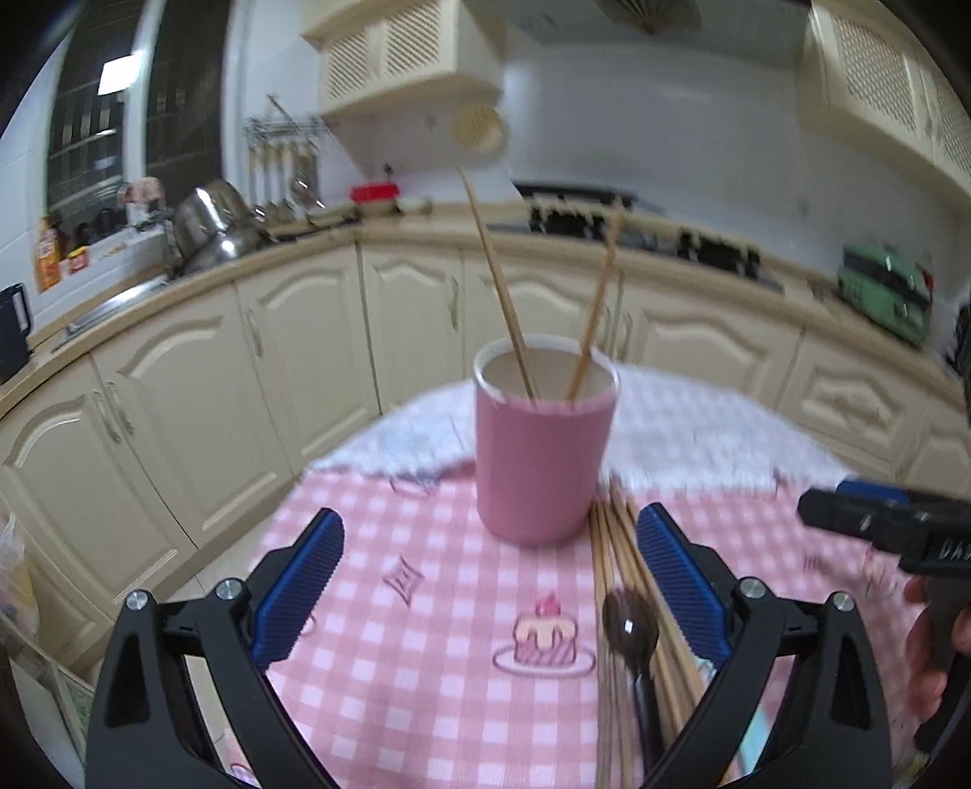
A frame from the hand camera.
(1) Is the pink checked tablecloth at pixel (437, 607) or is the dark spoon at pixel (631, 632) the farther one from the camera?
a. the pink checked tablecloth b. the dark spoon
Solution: a
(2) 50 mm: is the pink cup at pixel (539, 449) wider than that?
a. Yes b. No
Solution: a
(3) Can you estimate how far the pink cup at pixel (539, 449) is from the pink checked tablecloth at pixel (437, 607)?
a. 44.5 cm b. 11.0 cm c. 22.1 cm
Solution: b
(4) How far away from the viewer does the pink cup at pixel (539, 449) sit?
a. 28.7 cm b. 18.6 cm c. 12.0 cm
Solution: b
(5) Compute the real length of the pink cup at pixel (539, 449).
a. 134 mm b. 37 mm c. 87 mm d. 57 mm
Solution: a
